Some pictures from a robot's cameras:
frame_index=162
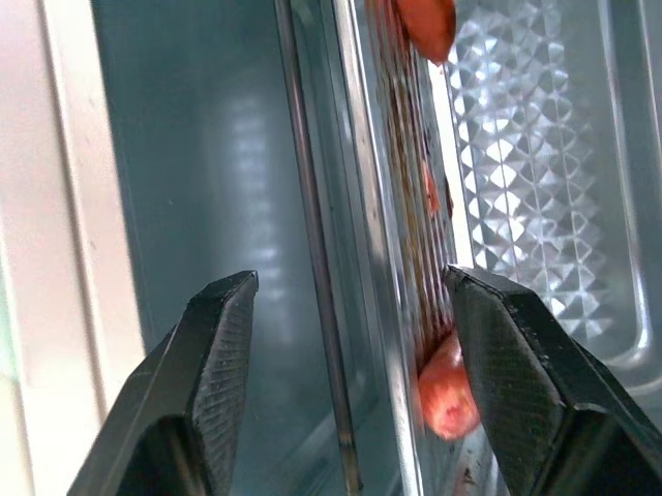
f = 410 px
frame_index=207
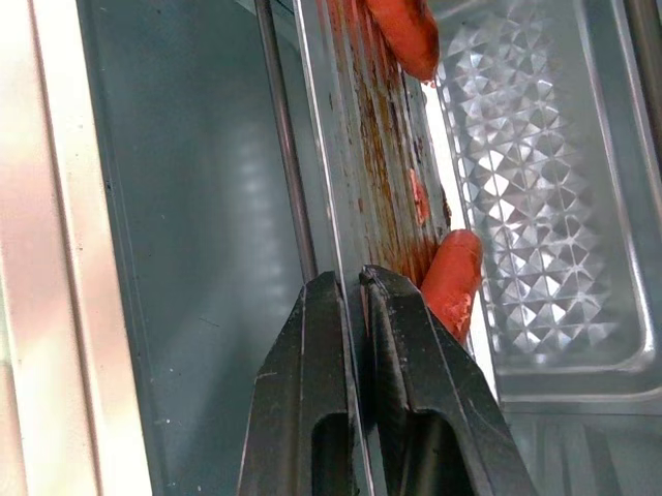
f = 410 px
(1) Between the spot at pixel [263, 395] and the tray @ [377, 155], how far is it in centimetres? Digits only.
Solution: 9.5
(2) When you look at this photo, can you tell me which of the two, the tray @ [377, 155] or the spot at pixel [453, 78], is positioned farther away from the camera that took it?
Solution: spot at pixel [453, 78]
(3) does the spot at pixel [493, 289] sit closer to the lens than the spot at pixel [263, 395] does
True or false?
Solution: False.
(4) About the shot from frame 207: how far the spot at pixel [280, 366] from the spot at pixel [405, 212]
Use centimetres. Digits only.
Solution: 10.2
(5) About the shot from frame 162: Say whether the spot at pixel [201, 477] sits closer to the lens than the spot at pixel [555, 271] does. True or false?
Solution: True.
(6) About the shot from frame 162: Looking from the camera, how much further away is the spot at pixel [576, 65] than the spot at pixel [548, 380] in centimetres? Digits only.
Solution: 16.2
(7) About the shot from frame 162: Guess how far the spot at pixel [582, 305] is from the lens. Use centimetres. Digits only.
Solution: 23.7
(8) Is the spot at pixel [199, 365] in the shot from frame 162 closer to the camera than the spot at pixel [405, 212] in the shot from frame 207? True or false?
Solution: True.
